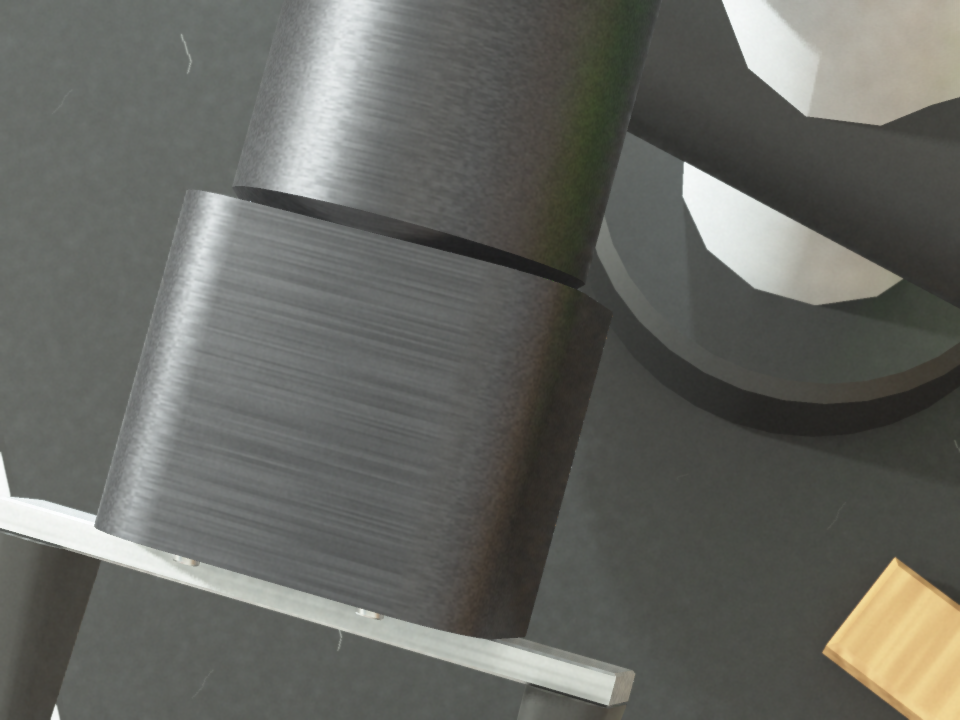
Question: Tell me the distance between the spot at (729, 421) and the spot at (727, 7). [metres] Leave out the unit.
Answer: 0.16

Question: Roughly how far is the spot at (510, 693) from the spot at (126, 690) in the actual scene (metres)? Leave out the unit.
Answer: 0.10

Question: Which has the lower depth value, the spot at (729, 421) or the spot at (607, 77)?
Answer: spot at (607, 77)

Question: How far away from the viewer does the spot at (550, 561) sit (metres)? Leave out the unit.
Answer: 0.68

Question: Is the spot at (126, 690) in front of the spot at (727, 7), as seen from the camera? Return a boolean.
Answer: False

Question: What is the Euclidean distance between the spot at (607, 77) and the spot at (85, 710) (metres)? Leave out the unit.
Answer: 0.29

